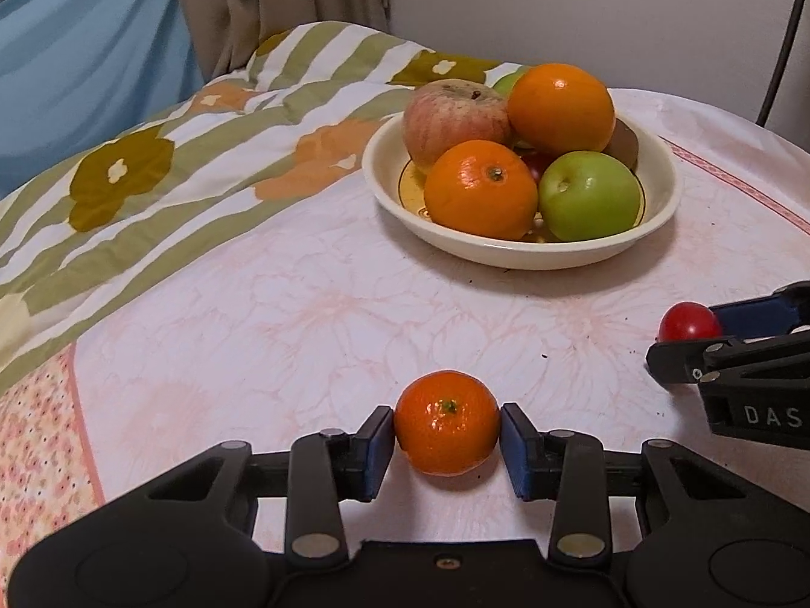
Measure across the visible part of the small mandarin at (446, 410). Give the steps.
Physical size ≈ 3.5 cm
Opposite edges: (446, 369), (446, 476)
Size in the image = 476 - 369 = 107 px
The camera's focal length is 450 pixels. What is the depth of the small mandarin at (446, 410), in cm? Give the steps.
Depth = focal length × physical size / size in the image = 450 × 3.5 / 107 = 14.7 cm
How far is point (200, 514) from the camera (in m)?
0.064
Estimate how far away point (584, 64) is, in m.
0.914
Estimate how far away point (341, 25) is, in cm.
92.7
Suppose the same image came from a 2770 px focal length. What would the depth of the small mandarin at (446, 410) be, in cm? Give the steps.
Depth = focal length × physical size / size in the image = 2770 × 3.5 / 107 = 90.6 cm
